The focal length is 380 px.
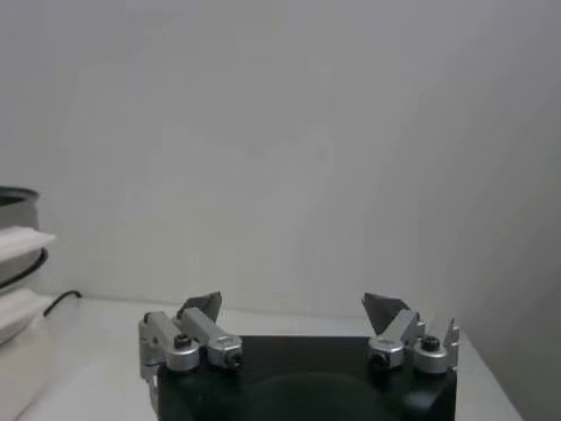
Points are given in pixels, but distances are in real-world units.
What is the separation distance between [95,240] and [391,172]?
19.93 inches

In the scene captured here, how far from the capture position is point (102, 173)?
633 millimetres

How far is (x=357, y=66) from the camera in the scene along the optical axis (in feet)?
1.75

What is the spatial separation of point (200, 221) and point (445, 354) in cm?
50.6

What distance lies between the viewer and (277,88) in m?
0.56

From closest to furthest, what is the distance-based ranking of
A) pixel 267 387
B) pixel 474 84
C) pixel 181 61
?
pixel 267 387 < pixel 474 84 < pixel 181 61

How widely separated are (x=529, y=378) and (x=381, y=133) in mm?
436

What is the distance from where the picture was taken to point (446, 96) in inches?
20.45

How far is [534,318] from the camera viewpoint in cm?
55.5

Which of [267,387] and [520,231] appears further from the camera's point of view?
[520,231]

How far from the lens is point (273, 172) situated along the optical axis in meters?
0.58

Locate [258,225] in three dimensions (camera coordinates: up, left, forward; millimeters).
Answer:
(-24, 35, 599)

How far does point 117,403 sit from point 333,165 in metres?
0.41

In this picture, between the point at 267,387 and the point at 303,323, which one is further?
the point at 303,323

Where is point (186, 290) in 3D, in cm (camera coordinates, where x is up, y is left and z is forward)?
(-13.5, 16.0, 64.0)

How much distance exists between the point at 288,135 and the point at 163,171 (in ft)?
0.69

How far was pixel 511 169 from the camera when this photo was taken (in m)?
0.52

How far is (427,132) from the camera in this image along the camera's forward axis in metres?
0.53

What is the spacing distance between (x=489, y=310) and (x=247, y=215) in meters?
0.39

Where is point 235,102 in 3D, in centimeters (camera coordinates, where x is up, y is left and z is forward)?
(16.2, 6.8, 57.1)

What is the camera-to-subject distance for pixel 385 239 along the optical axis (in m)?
0.57

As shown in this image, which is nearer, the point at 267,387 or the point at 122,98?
the point at 267,387

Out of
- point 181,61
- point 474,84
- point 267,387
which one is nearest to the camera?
point 267,387
